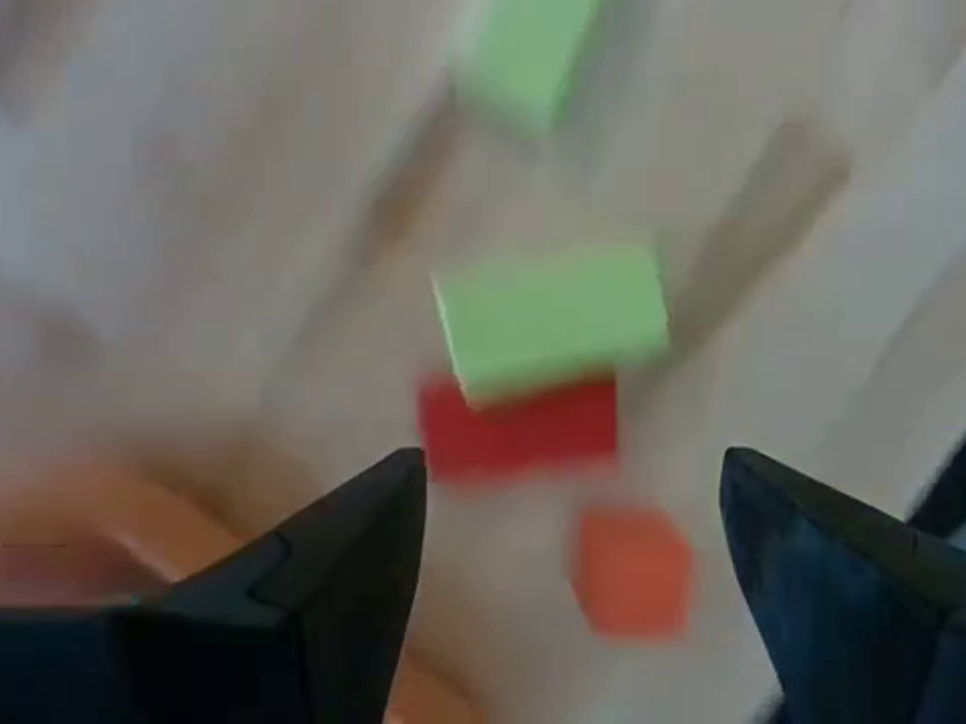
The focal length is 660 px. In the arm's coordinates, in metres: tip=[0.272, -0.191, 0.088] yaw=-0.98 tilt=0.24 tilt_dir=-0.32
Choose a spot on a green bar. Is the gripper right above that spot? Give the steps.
Green bar: pixel (548, 318)
Where the gripper would land: (508, 384)
Offset right in the picture ~ 0.011 m
Offset up in the picture ~ 0.018 m
Picture right, in the arm's axes = (cos(yaw), sin(yaw)) = (cos(-0.98), sin(-0.98)) = (0.557, -0.830)
Picture up, in the arm's axes = (-sin(yaw), cos(yaw)) = (0.830, 0.557)
Move = offset right * picture right + offset up * picture up = 0.011 * (0.557, -0.830) + 0.018 * (0.830, 0.557) = (0.021, 0.001) m
New position = tip + move = (0.272, -0.191) + (0.021, 0.001) = (0.293, -0.190) m
Distance to move = sqrt(0.021**2 + 0.001**2) = 0.021 m
Lined up (within 0.02 m)? 0.021 >= 0.02, so no
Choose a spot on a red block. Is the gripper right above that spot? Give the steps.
Red block: pixel (518, 427)
Where the gripper would land: (508, 384)
Offset right in the picture ~ 0.005 m
Offset up in the picture ~ -0.017 m
Picture right, in the arm's axes = (cos(yaw), sin(yaw)) = (cos(-0.98), sin(-0.98)) = (0.557, -0.830)
Picture up, in the arm's axes = (-sin(yaw), cos(yaw)) = (0.830, 0.557)
Move = offset right * picture right + offset up * picture up = 0.005 * (0.557, -0.830) + (-0.017) * (0.830, 0.557) = (-0.011, -0.014) m
New position = tip + move = (0.272, -0.191) + (-0.011, -0.014) = (0.261, -0.205) m
Distance to move = sqrt((-0.011)**2 + (-0.014)**2) = 0.018 m
Lined up (within 0.02 m)? 0.018 < 0.02, so yes
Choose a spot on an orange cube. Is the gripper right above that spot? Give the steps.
Orange cube: pixel (634, 570)
Where the gripper would land: (508, 384)
Offset right in the picture ~ 0.039 m
Offset up in the picture ~ -0.060 m
Picture right, in the arm's axes = (cos(yaw), sin(yaw)) = (cos(-0.98), sin(-0.98)) = (0.557, -0.830)
Picture up, in the arm's axes = (-sin(yaw), cos(yaw)) = (0.830, 0.557)
Move = offset right * picture right + offset up * picture up = 0.039 * (0.557, -0.830) + (-0.060) * (0.830, 0.557) = (-0.028, -0.066) m
New position = tip + move = (0.272, -0.191) + (-0.028, -0.066) = (0.244, -0.257) m
Distance to move = sqrt((-0.028)**2 + (-0.066)**2) = 0.072 m
Lined up (within 0.02 m)? 0.072 >= 0.02, so no
